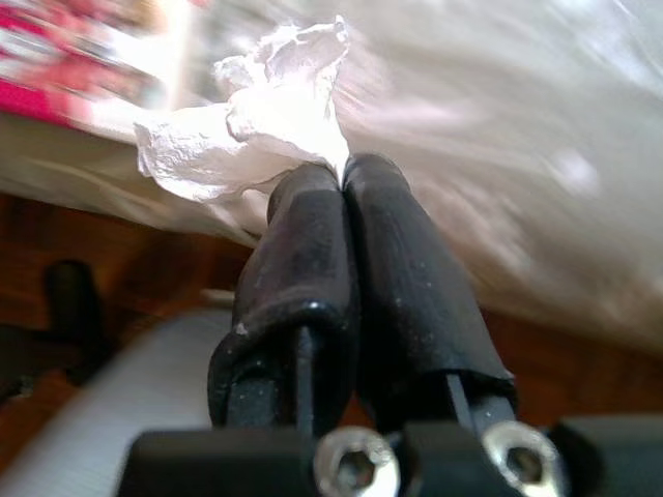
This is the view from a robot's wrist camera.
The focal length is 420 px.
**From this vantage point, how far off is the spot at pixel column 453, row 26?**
About 226 millimetres

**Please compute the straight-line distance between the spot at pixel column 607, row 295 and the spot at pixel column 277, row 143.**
About 284 millimetres

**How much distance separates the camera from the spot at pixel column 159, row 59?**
About 208 millimetres

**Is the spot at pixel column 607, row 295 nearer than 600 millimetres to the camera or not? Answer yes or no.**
Yes

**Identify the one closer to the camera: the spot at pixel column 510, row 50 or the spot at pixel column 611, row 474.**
The spot at pixel column 611, row 474

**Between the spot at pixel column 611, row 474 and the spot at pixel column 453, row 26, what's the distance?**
About 228 millimetres

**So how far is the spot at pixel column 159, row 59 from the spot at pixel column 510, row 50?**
About 186 millimetres

